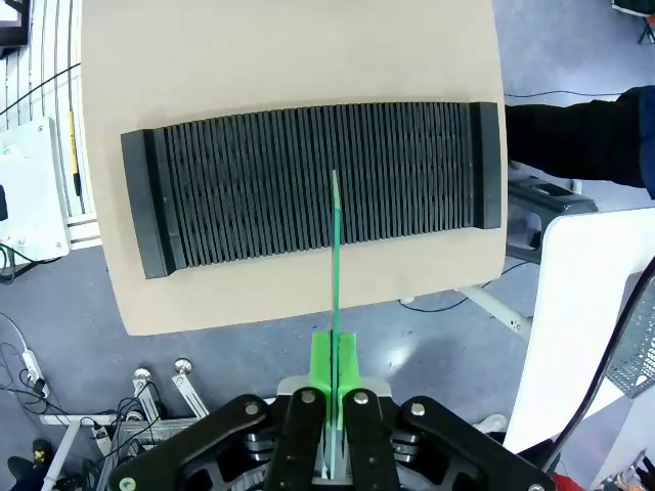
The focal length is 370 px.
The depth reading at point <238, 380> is 1.565 m.
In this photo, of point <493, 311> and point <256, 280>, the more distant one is point <493, 311>.
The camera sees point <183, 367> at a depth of 1.466 m.
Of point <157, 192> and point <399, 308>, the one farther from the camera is point <399, 308>.
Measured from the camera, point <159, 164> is 0.398 m away.
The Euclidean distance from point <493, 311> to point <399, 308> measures 0.730 m.
